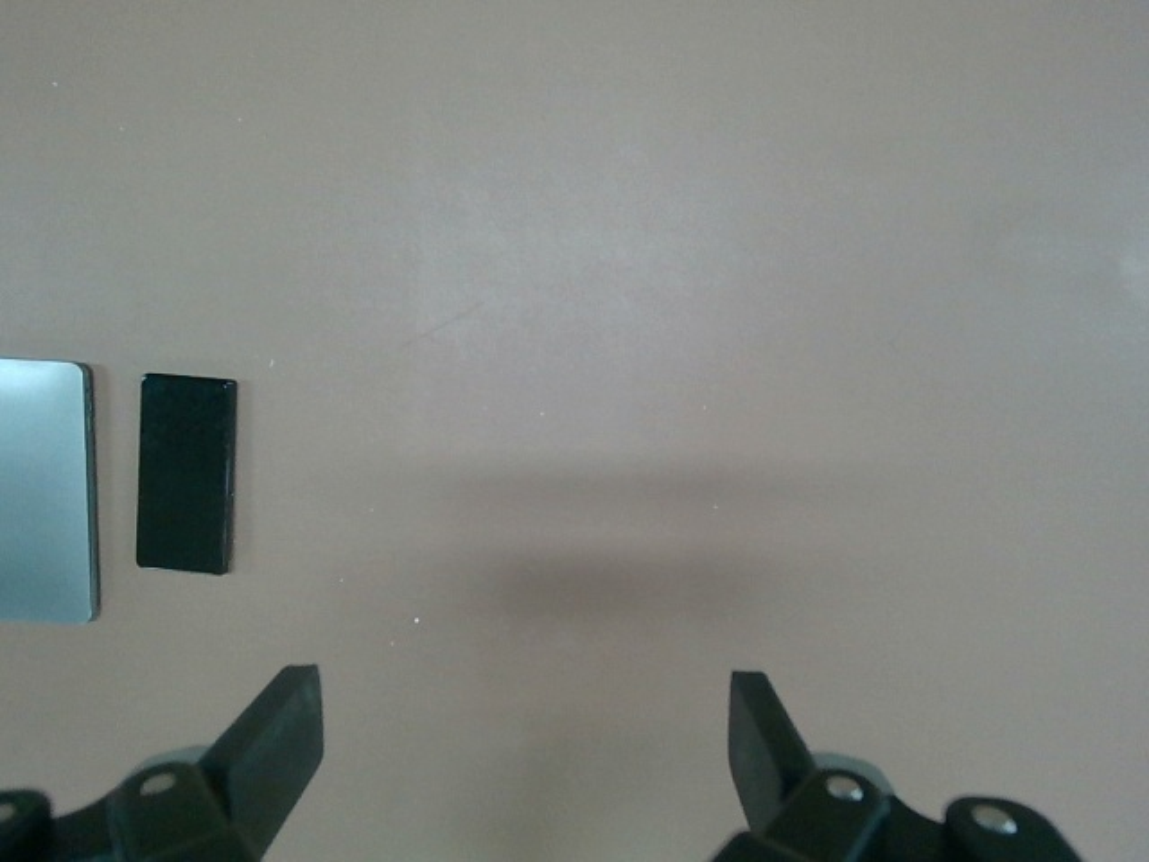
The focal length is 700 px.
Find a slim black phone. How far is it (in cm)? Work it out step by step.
Pixel: (185, 412)
Edges: (182, 570), (189, 378)
Size in the image = sqrt((189 - 182)^2 + (570 - 378)^2) = 192 px
Real size: about 15.5 cm
Depth = focal length * real size / size in the image = 700 * 15.5 / 192 = 56.5 cm
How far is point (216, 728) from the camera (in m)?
0.58
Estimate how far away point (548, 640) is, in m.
0.57
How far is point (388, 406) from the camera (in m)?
0.55
